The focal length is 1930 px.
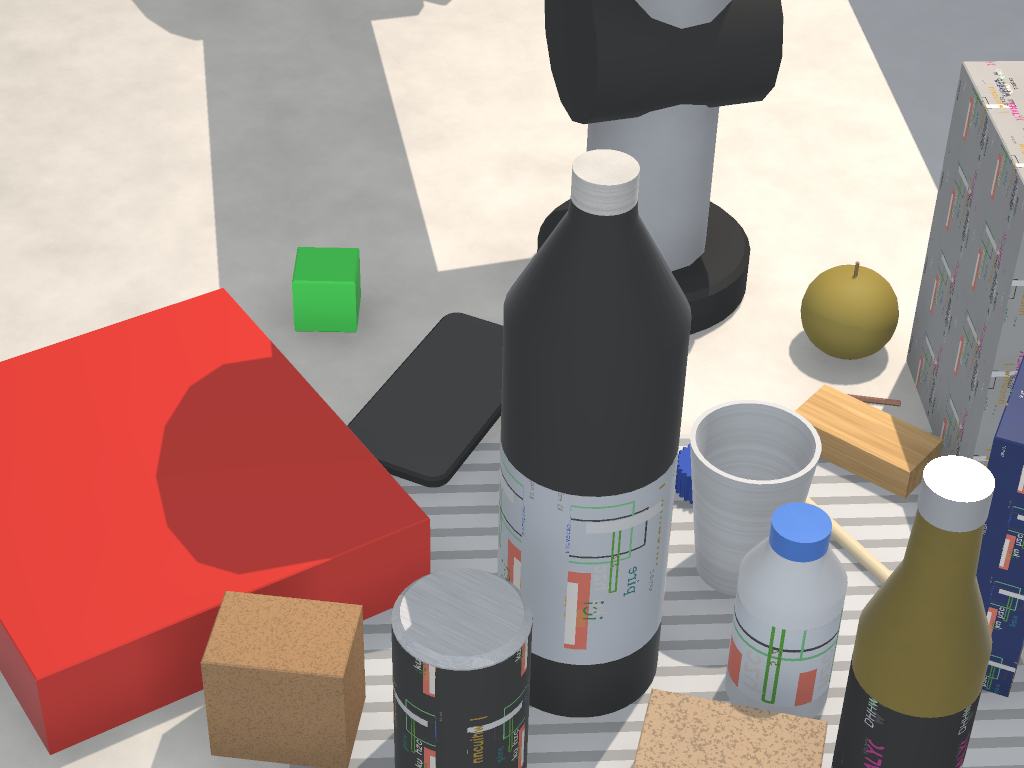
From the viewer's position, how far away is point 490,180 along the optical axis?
1422 mm

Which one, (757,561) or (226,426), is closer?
(757,561)

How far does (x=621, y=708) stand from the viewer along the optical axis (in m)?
1.017

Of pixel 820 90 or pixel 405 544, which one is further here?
pixel 820 90

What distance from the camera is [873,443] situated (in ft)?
3.808

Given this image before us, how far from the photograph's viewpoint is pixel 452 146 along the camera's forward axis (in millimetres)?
1458

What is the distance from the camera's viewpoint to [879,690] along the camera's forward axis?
86.7 cm

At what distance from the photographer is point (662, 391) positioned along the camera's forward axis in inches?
35.09

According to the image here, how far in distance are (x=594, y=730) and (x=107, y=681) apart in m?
0.251

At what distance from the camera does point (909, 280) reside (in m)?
1.333

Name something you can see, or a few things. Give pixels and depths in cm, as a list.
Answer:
- cube (326,289): 124.9 cm
- box (284,680): 94.4 cm

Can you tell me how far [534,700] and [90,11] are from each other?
0.850 meters

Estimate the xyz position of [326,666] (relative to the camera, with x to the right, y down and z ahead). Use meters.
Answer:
(-0.091, 0.138, 0.942)

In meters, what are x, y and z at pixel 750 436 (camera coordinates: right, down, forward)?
(0.134, 0.029, 1.084)

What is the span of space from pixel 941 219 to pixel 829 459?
0.528ft

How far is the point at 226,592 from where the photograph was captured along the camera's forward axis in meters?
0.981

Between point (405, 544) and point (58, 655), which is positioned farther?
point (405, 544)

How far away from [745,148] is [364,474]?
522 mm
